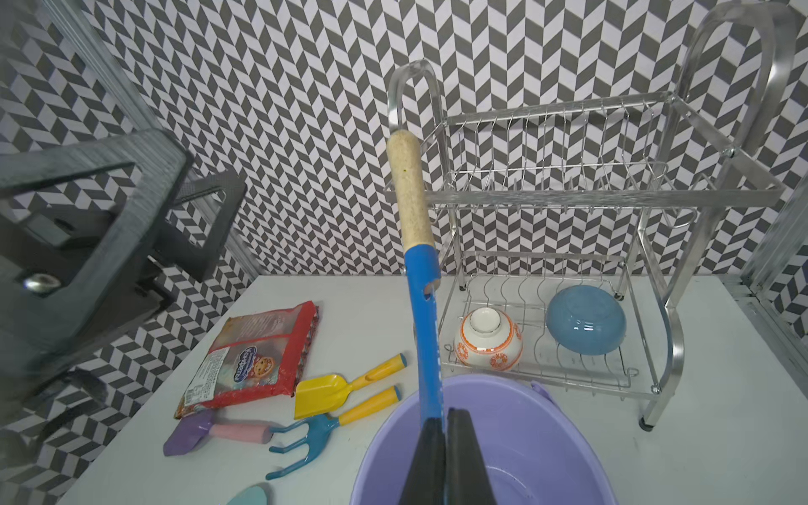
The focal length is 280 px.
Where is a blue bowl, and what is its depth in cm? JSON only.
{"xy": [586, 323], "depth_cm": 41.0}
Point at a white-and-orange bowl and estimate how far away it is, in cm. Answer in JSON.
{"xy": [487, 339], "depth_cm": 41.4}
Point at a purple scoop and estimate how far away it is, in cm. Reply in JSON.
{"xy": [187, 434], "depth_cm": 48.6}
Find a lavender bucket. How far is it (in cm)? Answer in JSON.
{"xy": [380, 437], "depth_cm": 26.1}
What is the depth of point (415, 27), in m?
0.404
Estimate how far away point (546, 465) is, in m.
0.285
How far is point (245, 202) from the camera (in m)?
0.680
